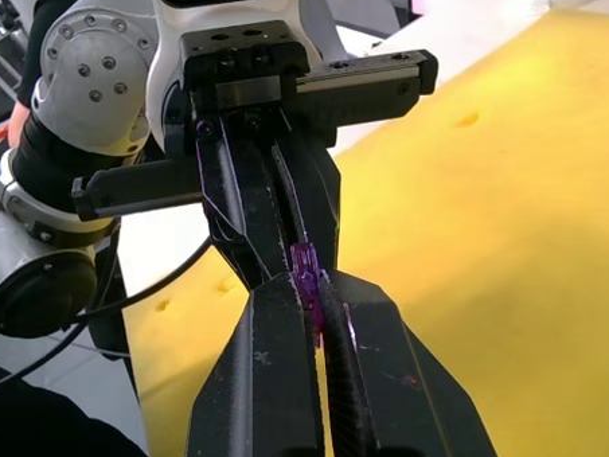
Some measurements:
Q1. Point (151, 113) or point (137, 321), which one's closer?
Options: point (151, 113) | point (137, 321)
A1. point (151, 113)

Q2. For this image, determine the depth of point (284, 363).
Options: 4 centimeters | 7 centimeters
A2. 7 centimeters

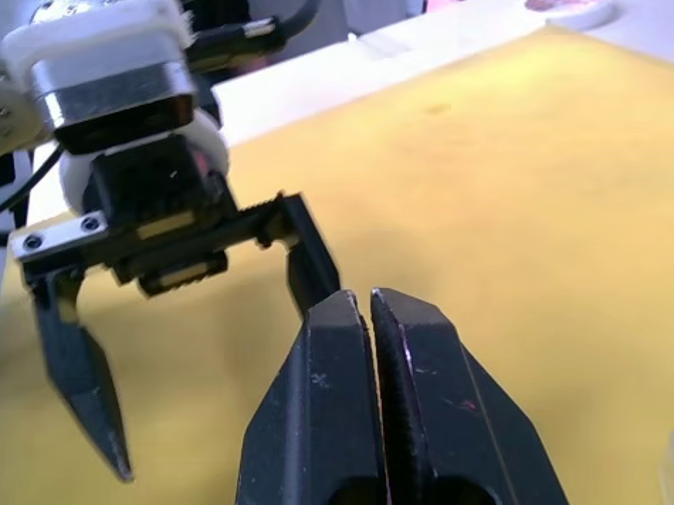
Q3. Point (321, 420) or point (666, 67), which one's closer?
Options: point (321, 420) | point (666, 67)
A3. point (321, 420)

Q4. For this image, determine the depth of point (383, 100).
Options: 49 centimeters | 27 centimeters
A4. 49 centimeters

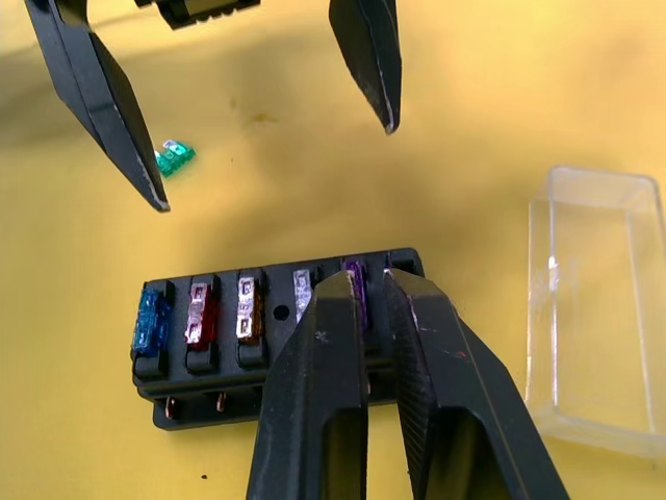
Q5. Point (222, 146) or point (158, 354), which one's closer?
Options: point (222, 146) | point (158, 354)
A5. point (158, 354)

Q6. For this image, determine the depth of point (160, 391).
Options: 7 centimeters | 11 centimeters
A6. 11 centimeters

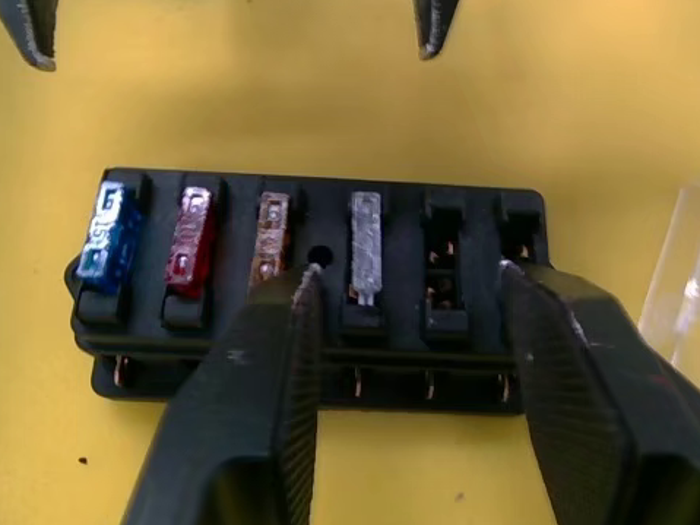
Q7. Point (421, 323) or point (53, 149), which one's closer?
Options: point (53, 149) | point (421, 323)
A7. point (421, 323)

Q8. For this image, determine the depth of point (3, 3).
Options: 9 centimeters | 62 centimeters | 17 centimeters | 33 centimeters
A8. 9 centimeters

